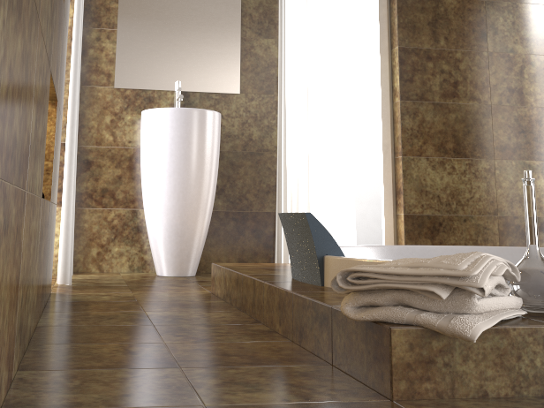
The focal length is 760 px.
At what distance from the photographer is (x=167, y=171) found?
4149 millimetres

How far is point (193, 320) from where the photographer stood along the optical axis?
249cm

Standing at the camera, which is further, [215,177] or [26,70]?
[215,177]

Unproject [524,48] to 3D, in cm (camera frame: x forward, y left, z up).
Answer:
(514, -170, 105)

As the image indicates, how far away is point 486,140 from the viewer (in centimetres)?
506

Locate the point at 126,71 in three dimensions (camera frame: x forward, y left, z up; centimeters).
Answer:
(450, 87, 79)

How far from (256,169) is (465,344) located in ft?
10.7

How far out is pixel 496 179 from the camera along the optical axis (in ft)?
16.6

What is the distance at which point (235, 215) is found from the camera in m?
4.66

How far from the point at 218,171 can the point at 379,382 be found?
10.5 feet

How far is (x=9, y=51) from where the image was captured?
104 centimetres

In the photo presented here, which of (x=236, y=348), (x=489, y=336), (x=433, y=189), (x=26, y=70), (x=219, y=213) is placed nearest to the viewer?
(x=26, y=70)

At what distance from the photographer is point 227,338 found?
6.97ft

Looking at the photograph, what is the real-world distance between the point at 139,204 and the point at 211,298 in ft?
5.00

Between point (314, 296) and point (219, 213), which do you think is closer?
point (314, 296)

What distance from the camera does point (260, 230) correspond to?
4.69m

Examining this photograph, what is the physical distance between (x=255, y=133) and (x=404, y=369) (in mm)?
3324

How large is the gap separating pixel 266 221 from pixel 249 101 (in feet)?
2.40

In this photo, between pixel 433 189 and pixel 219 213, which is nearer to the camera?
pixel 219 213

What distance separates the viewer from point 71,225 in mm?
3392

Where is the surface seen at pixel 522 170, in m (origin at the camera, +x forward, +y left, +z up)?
(5.11, -1.62, 0.23)

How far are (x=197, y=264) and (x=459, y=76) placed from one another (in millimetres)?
2132

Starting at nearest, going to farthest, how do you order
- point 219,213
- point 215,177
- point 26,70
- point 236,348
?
point 26,70
point 236,348
point 215,177
point 219,213
